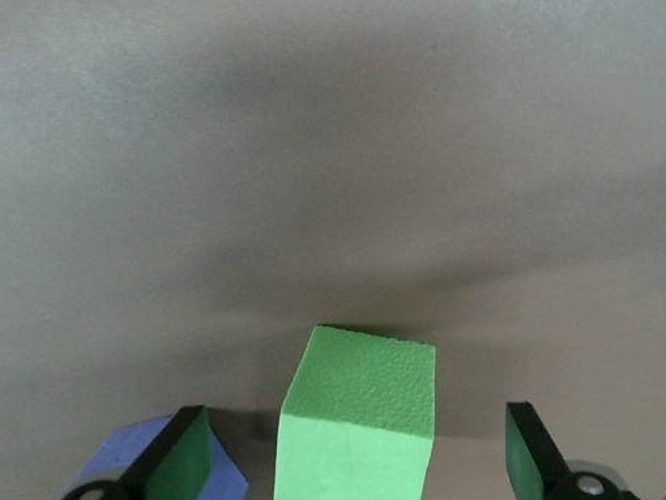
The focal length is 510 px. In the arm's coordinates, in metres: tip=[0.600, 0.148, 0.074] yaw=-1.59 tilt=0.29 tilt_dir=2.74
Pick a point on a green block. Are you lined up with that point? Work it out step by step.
Green block: pixel (358, 410)
Spot straight below the gripper: (385, 293)
Error right in the picture: about -0.006 m
Error up in the picture: about -0.025 m
Picture right, in the arm's axes = (cos(yaw), sin(yaw)) = (cos(-1.59), sin(-1.59)) = (-0.019, -1.000)
Picture up, in the arm's axes = (-sin(yaw), cos(yaw)) = (1.000, -0.019)
Move = error right * picture right + error up * picture up = -0.006 * (-0.019, -1.000) + (-0.025) * (1.000, -0.019) = (-0.025, 0.006) m
New position = tip + move = (0.600, 0.148) + (-0.025, 0.006) = (0.575, 0.154) m
Distance to move = sqrt((-0.025)^2 + 0.006^2) = 0.026 m
Lined up (within 0.02 m)? 0.026 >= 0.02, so no
